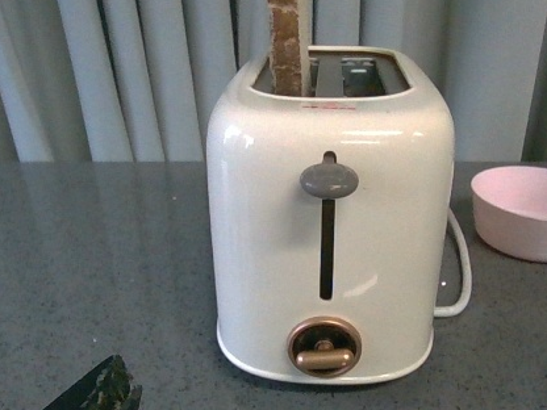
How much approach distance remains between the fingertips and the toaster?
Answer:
Approx. 4.8 inches
